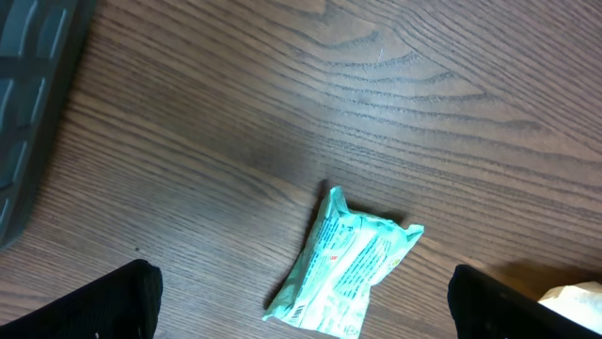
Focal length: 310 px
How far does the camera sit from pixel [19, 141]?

Close to 0.157 m.

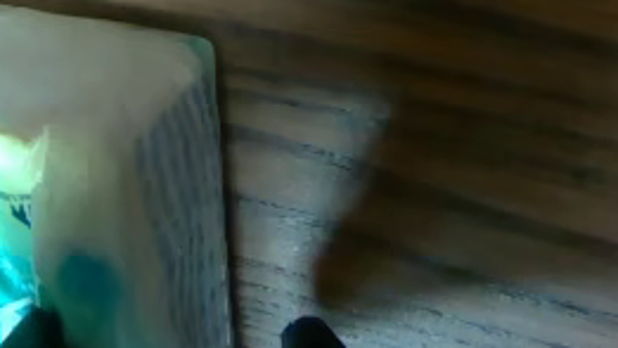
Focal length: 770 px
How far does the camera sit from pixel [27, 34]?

Close to 0.083 m.

